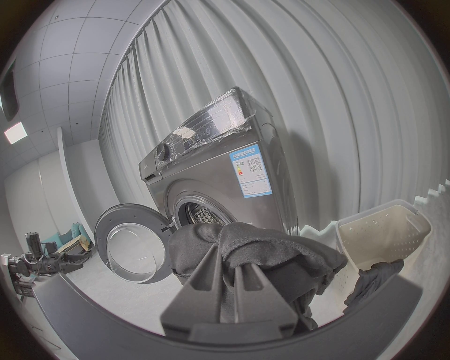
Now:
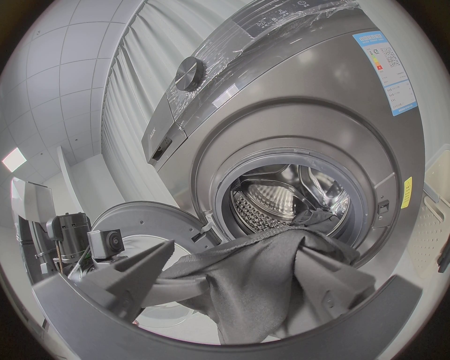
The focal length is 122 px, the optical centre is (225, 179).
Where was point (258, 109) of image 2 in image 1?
[188, 179]
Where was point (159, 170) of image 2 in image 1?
[148, 185]
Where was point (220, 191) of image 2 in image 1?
[177, 207]
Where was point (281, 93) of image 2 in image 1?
[195, 177]
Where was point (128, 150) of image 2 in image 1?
[124, 145]
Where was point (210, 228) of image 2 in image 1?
[173, 225]
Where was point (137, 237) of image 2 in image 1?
[131, 224]
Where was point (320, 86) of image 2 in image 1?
[208, 179]
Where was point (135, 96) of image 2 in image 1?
[137, 102]
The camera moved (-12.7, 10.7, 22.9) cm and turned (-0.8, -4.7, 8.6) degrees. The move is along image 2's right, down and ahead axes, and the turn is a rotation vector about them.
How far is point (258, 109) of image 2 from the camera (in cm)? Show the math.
Match in image 1: (188, 179)
Lens distortion: too large to triangulate
Depth by eye ~ 15.1 cm
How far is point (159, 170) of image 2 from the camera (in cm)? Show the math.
Match in image 1: (148, 185)
Lens distortion: too large to triangulate
Depth by eye ~ 34.9 cm
